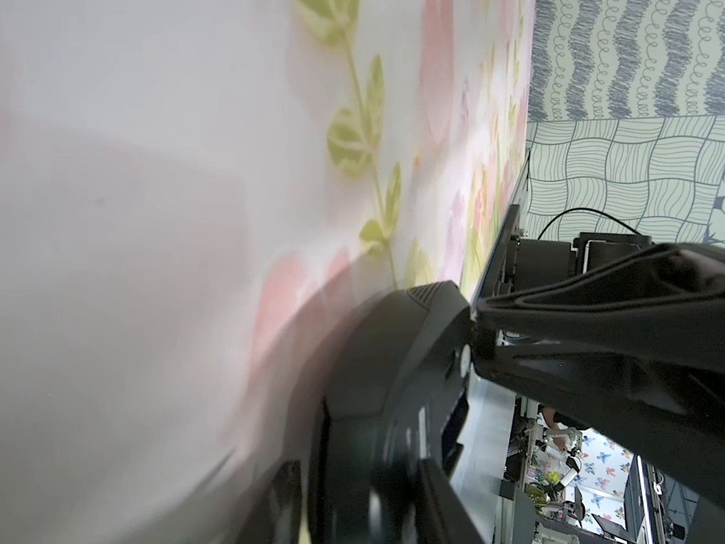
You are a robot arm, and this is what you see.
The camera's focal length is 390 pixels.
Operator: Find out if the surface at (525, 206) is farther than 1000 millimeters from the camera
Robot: no
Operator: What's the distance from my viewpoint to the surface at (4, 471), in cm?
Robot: 4.6 centimeters
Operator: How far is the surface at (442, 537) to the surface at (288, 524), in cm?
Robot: 3.1 centimeters
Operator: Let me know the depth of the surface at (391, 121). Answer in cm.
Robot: 13.3 centimeters
